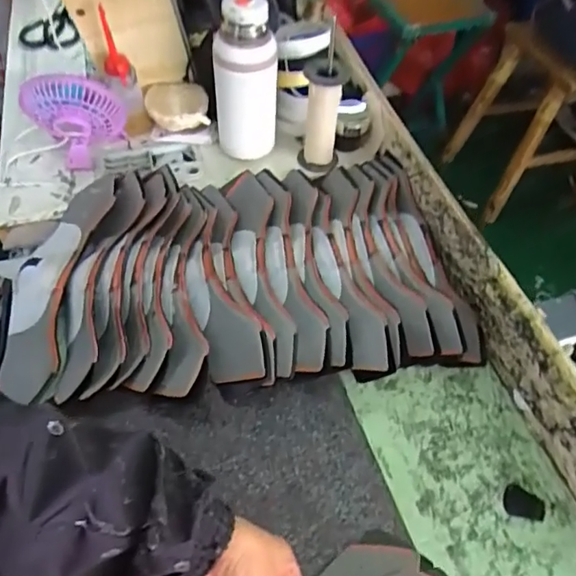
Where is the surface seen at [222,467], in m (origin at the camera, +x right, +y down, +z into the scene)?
(-0.063, 0.171, 0.493)

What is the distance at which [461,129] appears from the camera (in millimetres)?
1911

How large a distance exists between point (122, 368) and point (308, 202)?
1.116 feet

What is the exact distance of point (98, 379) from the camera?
20.56 inches

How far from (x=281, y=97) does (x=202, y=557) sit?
0.607 metres

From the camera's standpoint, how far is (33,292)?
594mm

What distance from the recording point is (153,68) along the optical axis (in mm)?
740

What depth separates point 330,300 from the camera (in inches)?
22.37

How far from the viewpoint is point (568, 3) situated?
4.768 ft

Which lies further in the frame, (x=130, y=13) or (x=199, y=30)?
(x=199, y=30)

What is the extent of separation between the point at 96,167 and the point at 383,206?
41.4cm

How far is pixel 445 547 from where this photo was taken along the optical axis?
1.603ft

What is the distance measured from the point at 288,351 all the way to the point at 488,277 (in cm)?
23.8

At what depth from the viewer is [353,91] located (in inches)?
30.95

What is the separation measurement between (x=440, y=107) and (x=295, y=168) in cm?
159.7

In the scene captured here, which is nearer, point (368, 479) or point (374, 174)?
point (368, 479)

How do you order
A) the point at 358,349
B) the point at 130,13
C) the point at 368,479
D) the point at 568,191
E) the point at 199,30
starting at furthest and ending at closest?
1. the point at 568,191
2. the point at 199,30
3. the point at 130,13
4. the point at 358,349
5. the point at 368,479

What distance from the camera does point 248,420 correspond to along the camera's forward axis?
52.1 centimetres

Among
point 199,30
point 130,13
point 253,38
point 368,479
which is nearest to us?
point 368,479

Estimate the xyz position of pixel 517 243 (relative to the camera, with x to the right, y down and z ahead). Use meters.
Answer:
(0.977, -0.190, 2.180)

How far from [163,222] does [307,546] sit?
0.401 meters

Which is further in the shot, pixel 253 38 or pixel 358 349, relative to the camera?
pixel 253 38

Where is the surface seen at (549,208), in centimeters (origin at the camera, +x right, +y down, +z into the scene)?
(105.3, -32.1, 205.7)
